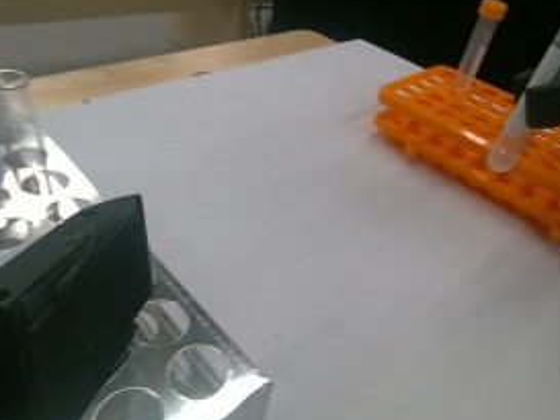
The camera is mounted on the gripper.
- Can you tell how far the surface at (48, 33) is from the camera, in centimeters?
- 216.7 cm
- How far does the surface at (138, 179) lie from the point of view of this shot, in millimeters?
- 331 mm
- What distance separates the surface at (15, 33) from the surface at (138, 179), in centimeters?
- 223.1 cm
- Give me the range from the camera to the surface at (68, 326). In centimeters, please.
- 6.9 cm
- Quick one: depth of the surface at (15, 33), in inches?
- 83.1 in
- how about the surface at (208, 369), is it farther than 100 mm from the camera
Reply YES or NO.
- YES
